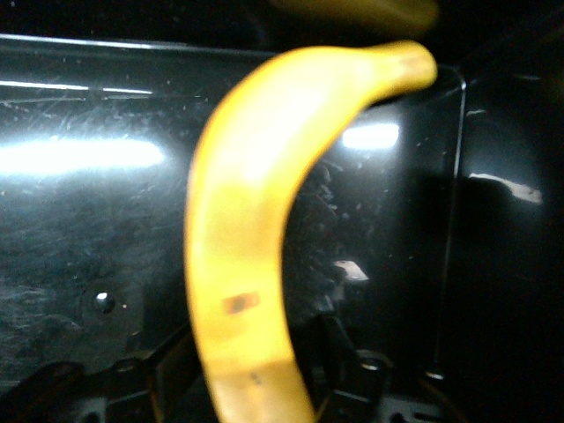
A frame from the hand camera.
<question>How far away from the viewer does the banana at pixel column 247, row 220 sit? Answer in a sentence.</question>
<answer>From where the picture was taken, the banana at pixel column 247, row 220 is about 105 millimetres away.</answer>
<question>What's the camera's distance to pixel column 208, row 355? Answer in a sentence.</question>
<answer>The camera's distance to pixel column 208, row 355 comes out to 106 millimetres.</answer>
